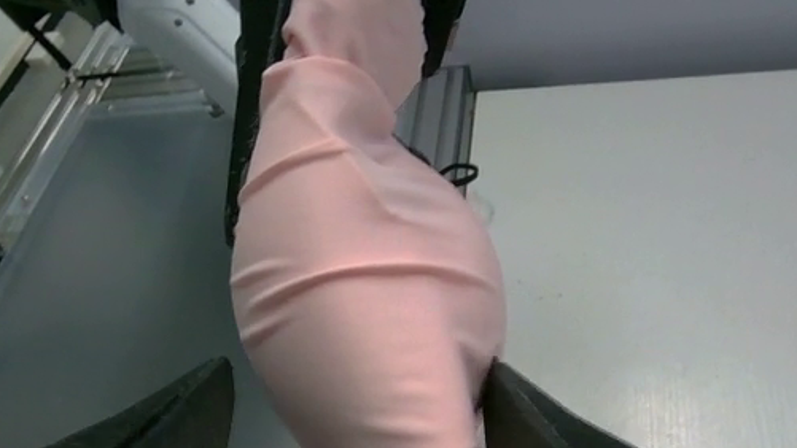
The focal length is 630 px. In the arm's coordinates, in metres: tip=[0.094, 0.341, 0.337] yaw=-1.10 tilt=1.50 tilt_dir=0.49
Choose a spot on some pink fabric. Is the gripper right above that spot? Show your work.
Pink fabric: at (369, 302)
Spot straight below the gripper: (354, 372)
Error right in the picture ≈ 0.012 m
Error up in the picture ≈ -0.005 m (measured parallel to the ground, though from here the point appears above the landing spot)
Picture right, in the arm's axes = (cos(yaw), sin(yaw)) = (cos(-1.10), sin(-1.10)) = (0.454, -0.891)
Picture up, in the arm's axes = (-sin(yaw), cos(yaw)) = (0.891, 0.454)
Move = error right * picture right + error up * picture up = 0.012 * (0.454, -0.891) + (-0.005) * (0.891, 0.454) = (0.001, -0.013) m
Goal = tip + move = (0.094, 0.341) + (0.001, -0.013) = (0.095, 0.328) m
Distance to move = sqrt(0.001^2 + (-0.013)^2) = 0.013 m
Lined up (within 0.02 m)? 0.013 < 0.02, so yes
